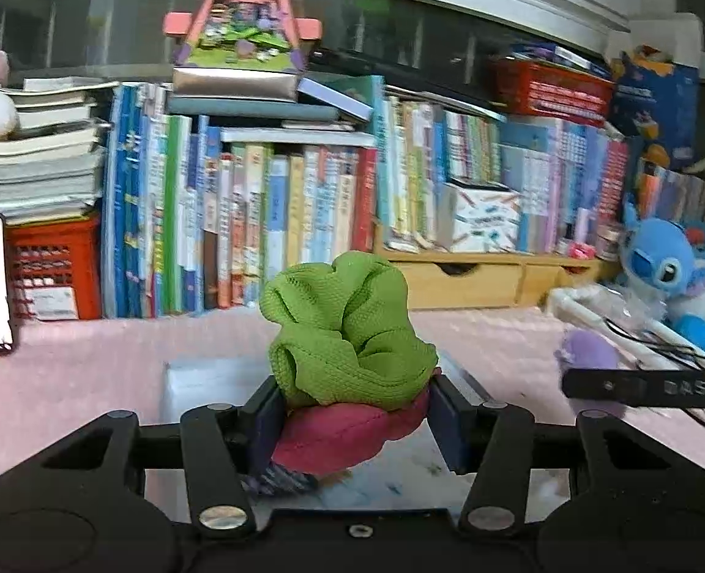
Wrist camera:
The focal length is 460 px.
From where the camera sits, does point (375, 338) lie nearer than point (134, 310)?
yes

Of point (420, 377) and point (685, 310), is the latter farther from the camera?
yes

Quick one: depth of point (188, 111)? In centimeters, please. Just the number.
50.9

